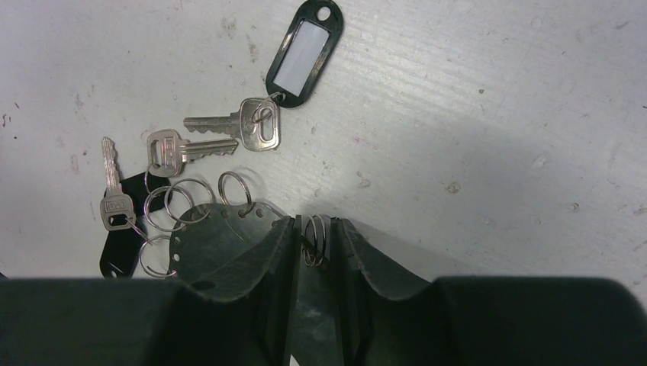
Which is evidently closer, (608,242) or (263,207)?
(608,242)

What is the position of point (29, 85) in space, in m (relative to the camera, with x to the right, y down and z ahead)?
(-0.176, -0.058, 0.197)

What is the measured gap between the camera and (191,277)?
0.177 m

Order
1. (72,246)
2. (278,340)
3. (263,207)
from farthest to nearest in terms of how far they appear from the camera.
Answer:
1. (72,246)
2. (263,207)
3. (278,340)

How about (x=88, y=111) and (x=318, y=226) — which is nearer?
(x=318, y=226)

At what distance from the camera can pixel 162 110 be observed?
0.172 meters

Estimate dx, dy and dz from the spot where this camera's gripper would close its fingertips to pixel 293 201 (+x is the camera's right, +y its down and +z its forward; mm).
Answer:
(-10, -9, 8)

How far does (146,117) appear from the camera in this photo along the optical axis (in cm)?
17.5

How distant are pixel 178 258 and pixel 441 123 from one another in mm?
150

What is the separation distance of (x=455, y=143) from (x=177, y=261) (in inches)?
5.99

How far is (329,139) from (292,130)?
0.018 m

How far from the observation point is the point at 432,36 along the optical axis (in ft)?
0.424

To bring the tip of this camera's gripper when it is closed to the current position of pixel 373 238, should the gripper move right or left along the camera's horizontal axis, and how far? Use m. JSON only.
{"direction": "right", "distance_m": 0.026}

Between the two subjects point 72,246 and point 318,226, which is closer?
point 318,226

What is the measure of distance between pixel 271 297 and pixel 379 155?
0.295 ft

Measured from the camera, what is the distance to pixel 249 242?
0.537ft

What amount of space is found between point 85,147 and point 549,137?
0.764ft

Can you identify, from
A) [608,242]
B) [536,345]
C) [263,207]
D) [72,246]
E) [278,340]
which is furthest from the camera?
[72,246]

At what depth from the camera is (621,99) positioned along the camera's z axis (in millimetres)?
114

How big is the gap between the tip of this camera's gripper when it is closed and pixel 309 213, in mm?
8

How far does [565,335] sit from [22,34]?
0.907 ft

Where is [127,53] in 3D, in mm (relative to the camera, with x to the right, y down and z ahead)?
(-102, -68, 173)

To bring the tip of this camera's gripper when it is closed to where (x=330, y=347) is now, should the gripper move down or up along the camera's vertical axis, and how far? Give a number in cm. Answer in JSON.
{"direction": "down", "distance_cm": 6.2}

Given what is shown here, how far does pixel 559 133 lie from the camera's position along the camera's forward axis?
0.121 metres

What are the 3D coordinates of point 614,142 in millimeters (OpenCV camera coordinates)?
(105, -14, 117)

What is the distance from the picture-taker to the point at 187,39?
16.1 centimetres

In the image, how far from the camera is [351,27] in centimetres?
13.8
